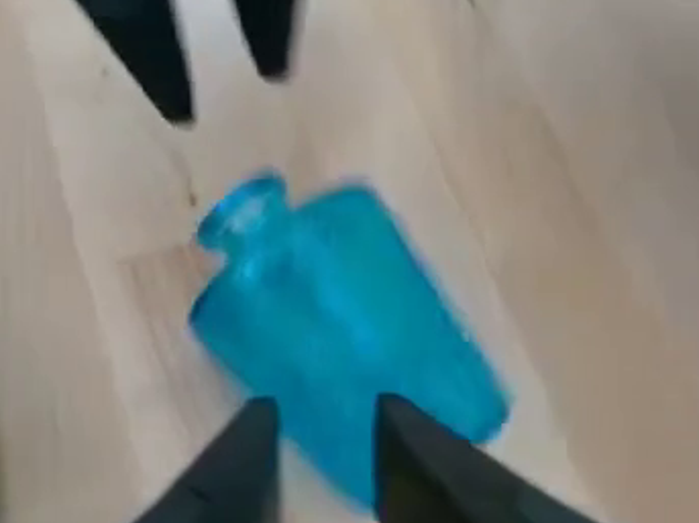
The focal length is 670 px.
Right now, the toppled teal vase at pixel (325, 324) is 6.6 cm from the gripper tips.
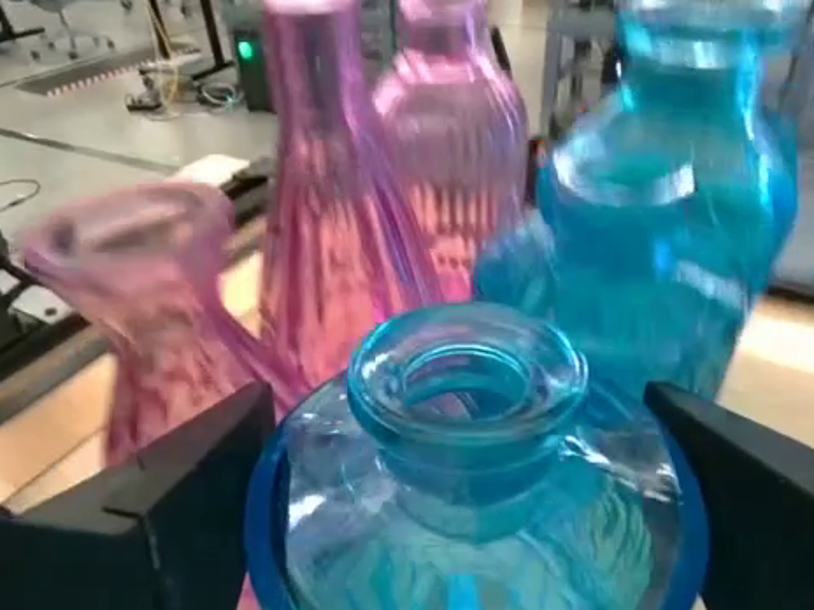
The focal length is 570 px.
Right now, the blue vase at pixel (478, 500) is 3.4 cm from the gripper tips.
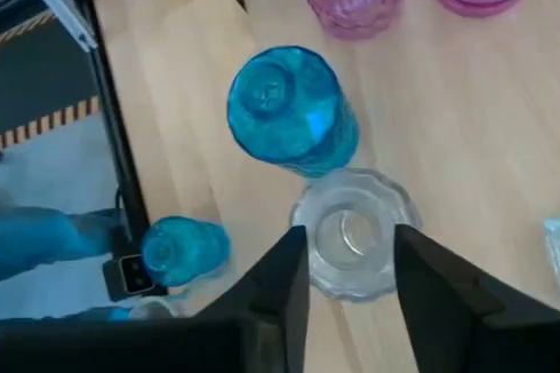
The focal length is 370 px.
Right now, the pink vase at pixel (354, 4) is 18.3 cm from the gripper tips.
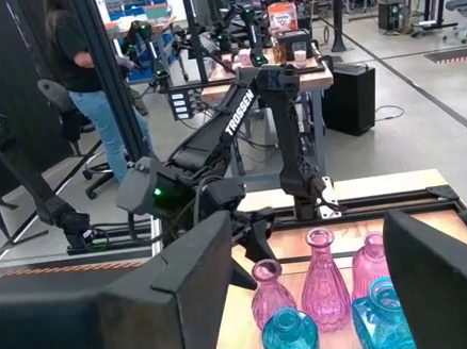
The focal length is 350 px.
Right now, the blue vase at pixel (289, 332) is 31.5 cm from the gripper tips.
